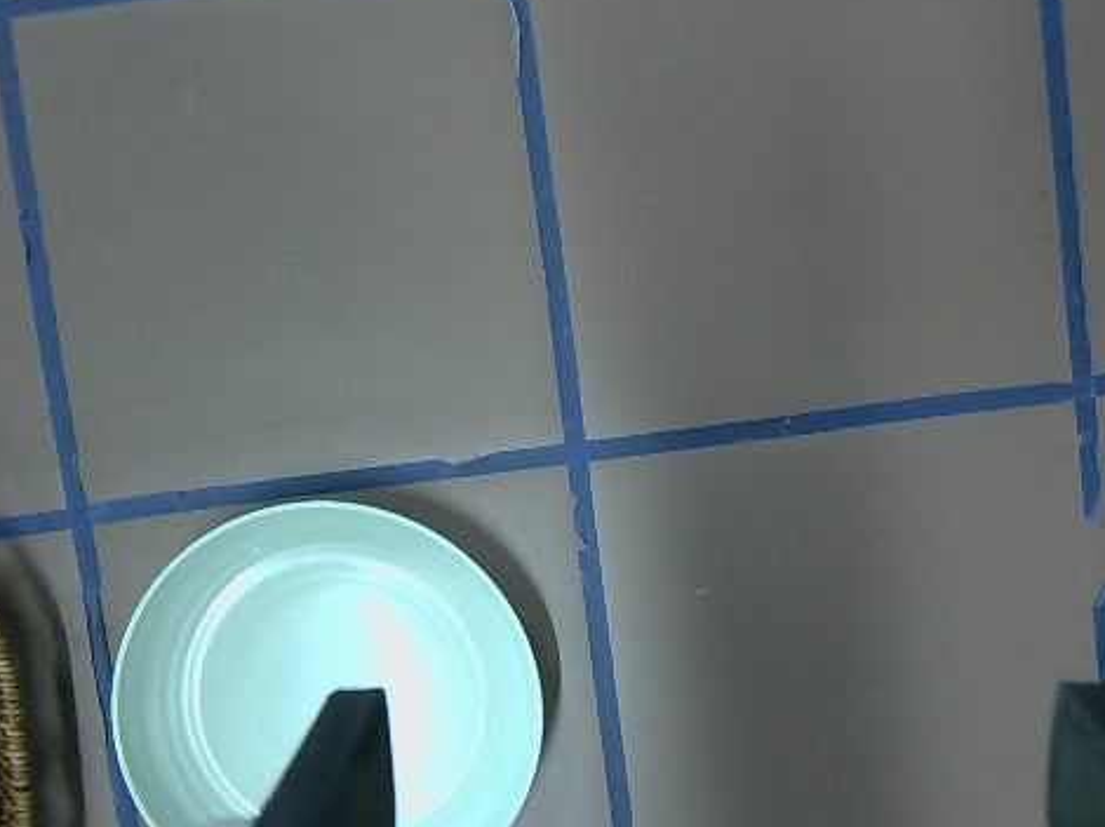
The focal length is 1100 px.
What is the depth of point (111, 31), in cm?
50.2
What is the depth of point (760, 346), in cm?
51.2
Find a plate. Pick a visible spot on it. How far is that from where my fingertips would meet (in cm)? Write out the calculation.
Where the fingertips would meet: at (718, 716), depth ≈ 15.9 cm
Plate: at (304, 600), depth ≈ 51.8 cm
Forward = object depth - fingertip depth = 51.8 - 15.9 = 35.9 cm
Right of the fingertips ≈ -16.9 cm
Down from the fingertips ≈ 3.3 cm
Straight-line distance = √(forward² + right² + down²) = √(35.9² + (-16.9)² + 3.3²) = 39.8 cm
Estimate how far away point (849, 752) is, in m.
0.53
